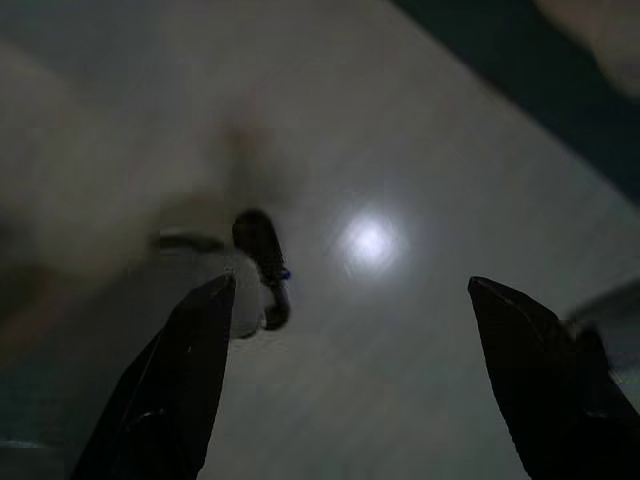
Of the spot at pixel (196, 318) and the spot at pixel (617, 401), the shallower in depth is the spot at pixel (617, 401).
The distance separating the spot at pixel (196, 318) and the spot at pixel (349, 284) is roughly 53 cm.
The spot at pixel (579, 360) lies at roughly 7 cm from the camera.
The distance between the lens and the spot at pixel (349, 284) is 61 cm.
